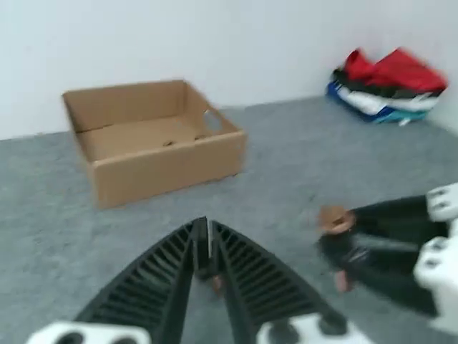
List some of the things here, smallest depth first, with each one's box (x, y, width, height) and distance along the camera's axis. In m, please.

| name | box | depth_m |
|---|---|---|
| brown cardboard box | [63, 81, 183, 127] | 0.490 |
| folded clothing stack | [327, 48, 120, 75] | 0.632 |
| red cloth | [344, 48, 103, 44] | 0.683 |

